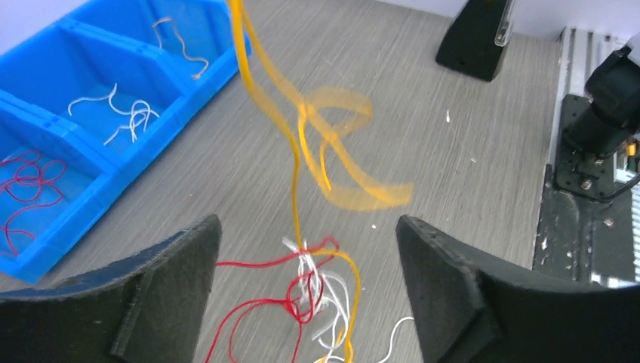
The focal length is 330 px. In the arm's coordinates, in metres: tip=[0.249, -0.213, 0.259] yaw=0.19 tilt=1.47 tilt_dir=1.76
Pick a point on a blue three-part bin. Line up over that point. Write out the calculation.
Blue three-part bin: pixel (113, 189)
Going straight down, the gripper lands at: (327, 329)
Error right in the picture ≈ -0.272 m
Error up in the picture ≈ 0.160 m
Picture right, in the arm's axes = (cos(yaw), sin(yaw)) = (cos(0.19), sin(0.19)) = (0.982, 0.189)
Picture up, in the arm's axes = (-sin(yaw), cos(yaw)) = (-0.189, 0.982)
Move = error right × picture right + error up × picture up = -0.272 × (0.982, 0.189) + 0.160 × (-0.189, 0.982) = (-0.297, 0.106) m
Goal = tip + move = (0.249, -0.213) + (-0.297, 0.106) = (-0.048, -0.107) m
Distance to move = √((-0.297)² + 0.106²) = 0.315 m
Lined up already (within 0.02 m)? 0.315 ≥ 0.02, so no
